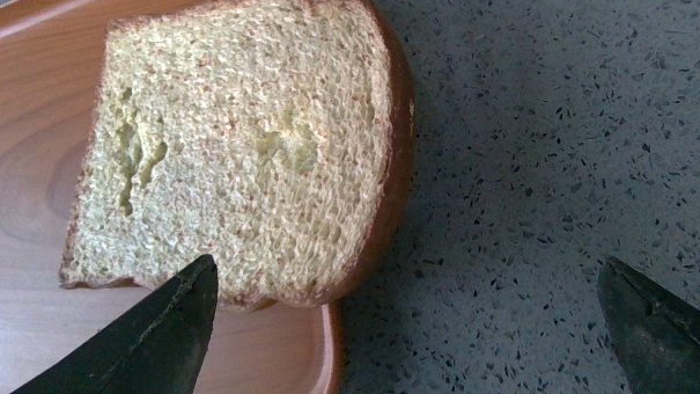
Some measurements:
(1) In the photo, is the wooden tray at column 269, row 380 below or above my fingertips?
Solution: Below.
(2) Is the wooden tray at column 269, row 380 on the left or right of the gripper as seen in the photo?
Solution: Left.
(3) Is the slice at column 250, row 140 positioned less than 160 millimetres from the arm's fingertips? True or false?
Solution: True.
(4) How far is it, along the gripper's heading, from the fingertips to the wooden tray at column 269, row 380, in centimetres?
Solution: Around 2.7 centimetres.
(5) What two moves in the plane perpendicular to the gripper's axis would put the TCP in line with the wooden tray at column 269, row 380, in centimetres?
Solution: Left 4.4 centimetres, down 7.8 centimetres.
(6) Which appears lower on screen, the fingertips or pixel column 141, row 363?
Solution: Pixel column 141, row 363.
